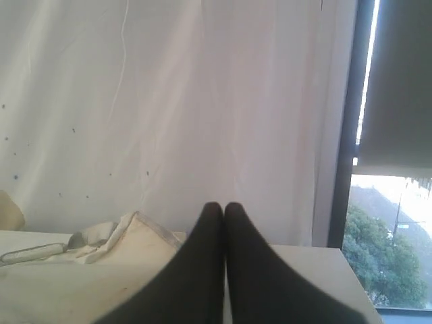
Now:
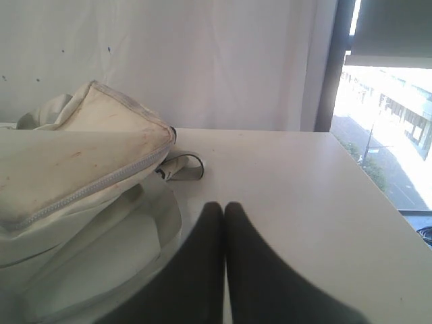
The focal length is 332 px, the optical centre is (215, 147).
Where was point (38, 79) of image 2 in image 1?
[87, 196]
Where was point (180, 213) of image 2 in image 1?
out of view
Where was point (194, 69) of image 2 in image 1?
[217, 191]
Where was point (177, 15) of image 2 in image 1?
[205, 150]
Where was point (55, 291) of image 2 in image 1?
out of view
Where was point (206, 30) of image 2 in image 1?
[228, 161]
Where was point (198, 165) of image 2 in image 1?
hidden
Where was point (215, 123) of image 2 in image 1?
hidden
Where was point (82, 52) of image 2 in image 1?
[126, 177]
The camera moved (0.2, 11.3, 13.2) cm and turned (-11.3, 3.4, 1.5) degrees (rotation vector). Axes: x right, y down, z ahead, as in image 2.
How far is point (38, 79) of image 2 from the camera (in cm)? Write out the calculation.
Same point in image 1: (87, 196)
Lens distortion: small
With the camera's turn undone = (87, 196) rotated by (11.3, -3.4, -1.5) degrees = (66, 134)
Disparity in y = 134 − 79 = 55 px
Pixels from centre = 134 − 147 = -13 px
Depth = (focal length × move down − pixels from centre × move ahead) ÷ disparity = (332 × 11.3 − (-13) × 13.2) ÷ 55 = (3751.6 − (-171.6)) ÷ 55 = 3923.2 ÷ 55 = 71.3 cm
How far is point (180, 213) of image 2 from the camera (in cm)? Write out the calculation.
Same point in image 1: out of view, so can't triangulate
Depth ≈ 47.2 cm
